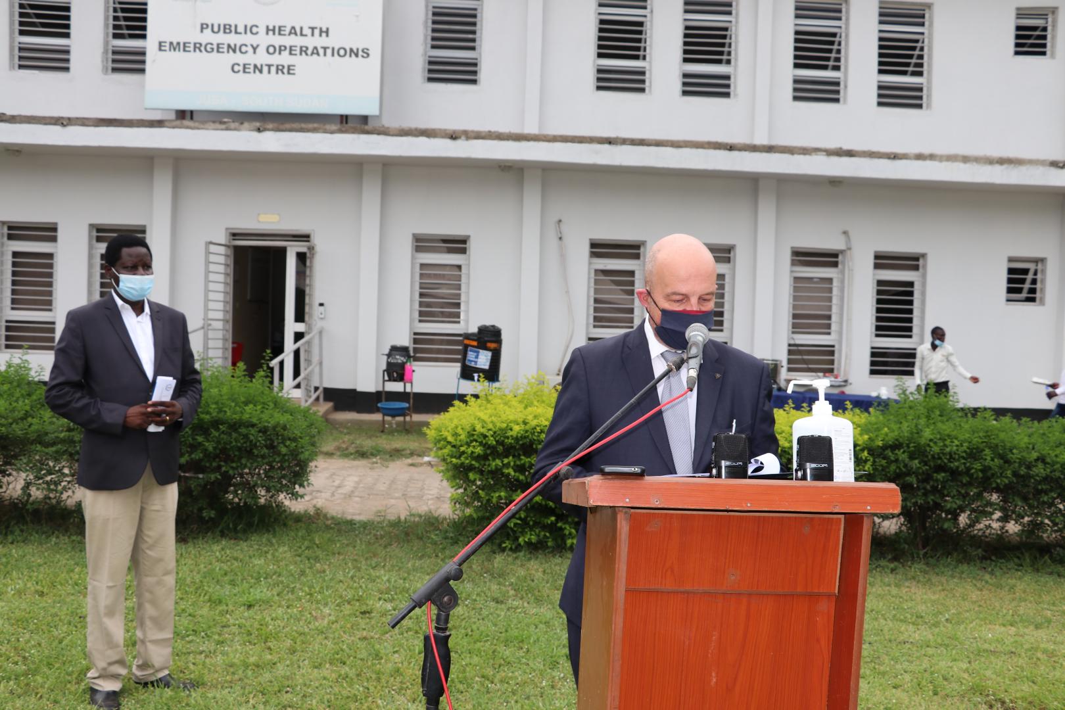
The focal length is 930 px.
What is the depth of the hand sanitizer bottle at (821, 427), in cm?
237.1
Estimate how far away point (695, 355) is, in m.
2.287
